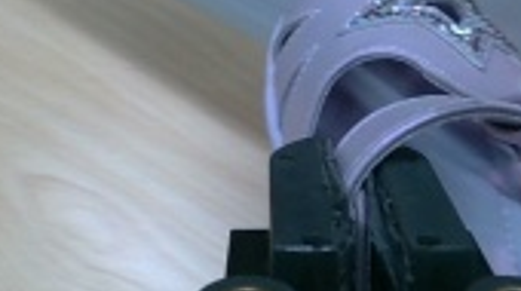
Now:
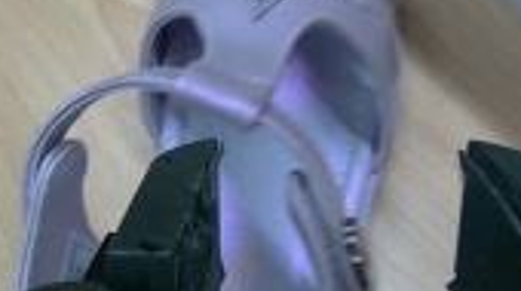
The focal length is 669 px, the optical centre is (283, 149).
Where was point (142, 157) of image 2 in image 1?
out of view
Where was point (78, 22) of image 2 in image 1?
out of view
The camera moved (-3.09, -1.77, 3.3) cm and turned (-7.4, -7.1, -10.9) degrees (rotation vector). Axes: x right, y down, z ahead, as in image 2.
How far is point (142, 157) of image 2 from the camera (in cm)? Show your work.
Match in image 1: out of view, so can't triangulate
Depth ≈ 19.2 cm
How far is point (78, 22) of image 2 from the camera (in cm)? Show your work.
Match in image 1: out of view, so can't triangulate
Depth ≈ 22.1 cm
